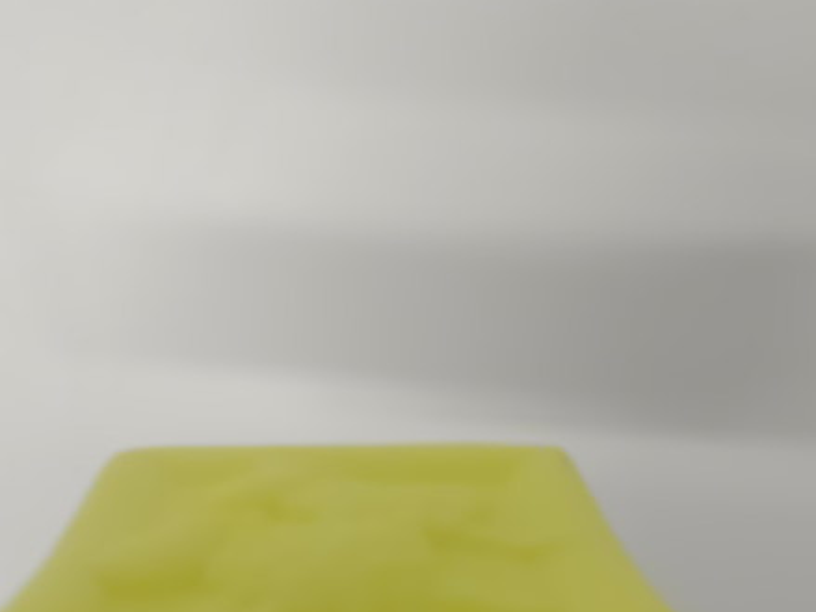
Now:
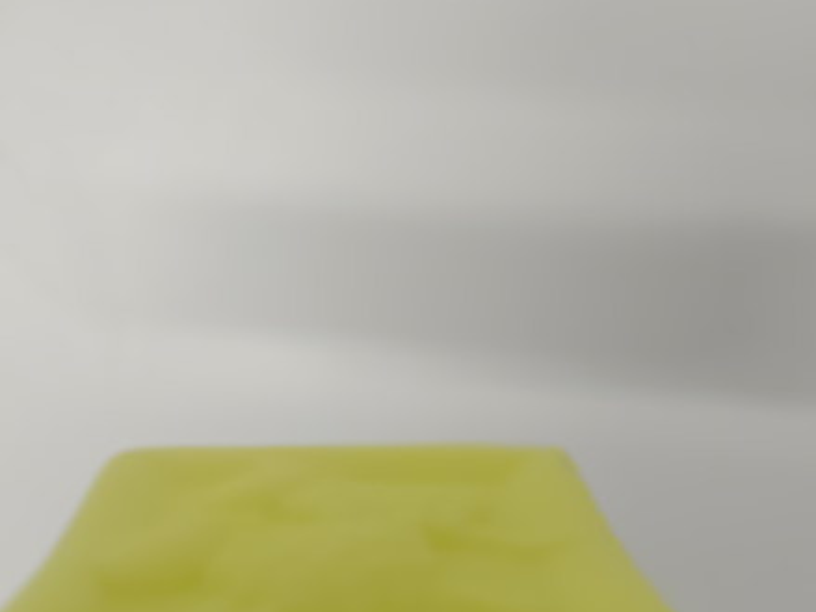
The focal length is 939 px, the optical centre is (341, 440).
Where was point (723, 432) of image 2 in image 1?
[778, 471]
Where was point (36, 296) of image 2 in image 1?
out of view
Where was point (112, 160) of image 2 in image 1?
[73, 160]
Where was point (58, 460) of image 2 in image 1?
[15, 502]
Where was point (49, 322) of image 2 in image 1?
[2, 346]
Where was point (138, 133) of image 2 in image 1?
[103, 127]
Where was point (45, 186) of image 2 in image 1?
out of view
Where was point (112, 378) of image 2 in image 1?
[76, 409]
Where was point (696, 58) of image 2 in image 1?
[751, 40]
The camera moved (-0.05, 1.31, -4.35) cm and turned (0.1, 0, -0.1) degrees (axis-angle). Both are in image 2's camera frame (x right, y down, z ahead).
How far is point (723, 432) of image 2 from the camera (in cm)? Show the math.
In image 1: (778, 471)
Lens distortion: small
With the camera's turn undone = (778, 471) rotated by (-0.1, 0, 0.1) degrees = (778, 473)
Disparity in x = 778 - 723 = 55 px
Pixels from centre = 778 - 341 = 437 px
Depth = (focal length · move right - pixels from centre · move ahead) / disparity = (939 · (-0.05) - 437 · (-4.35)) / 55 = (-46.95 - (-1900.95)) / 55 = 1854 / 55 = 33.7 cm
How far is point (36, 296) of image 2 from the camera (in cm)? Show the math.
In image 1: out of view, so can't triangulate
Estimated depth ≈ 33.3 cm
